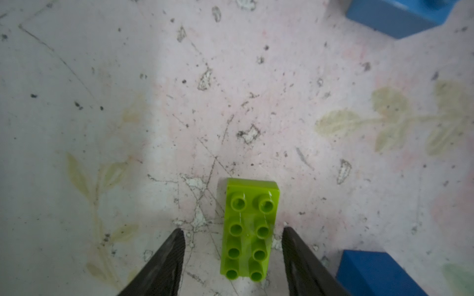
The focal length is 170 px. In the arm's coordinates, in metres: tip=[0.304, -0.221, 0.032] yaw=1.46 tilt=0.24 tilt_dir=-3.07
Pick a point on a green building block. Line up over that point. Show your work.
Green building block: pixel (252, 197)
Going straight down, the gripper lands at: (234, 232)
Offset right in the image ≈ 0.011 m
Offset up in the image ≈ 0.019 m
Image right, in the arm's axes = (cos(yaw), sin(yaw)) = (cos(1.46), sin(1.46)) = (0.111, 0.994)
Image up, in the arm's axes = (-sin(yaw), cos(yaw)) = (-0.994, 0.111)
Move = offset right × image right + offset up × image up = 0.011 × (0.111, 0.994) + 0.019 × (-0.994, 0.111) = (-0.018, 0.013) m
Target = tip + move = (0.304, -0.221) + (-0.018, 0.013) = (0.286, -0.208) m
Length of the move = √((-0.018)² + 0.013²) = 0.022 m
Lined up already (within 0.02 m)? 0.022 ≥ 0.02, so no
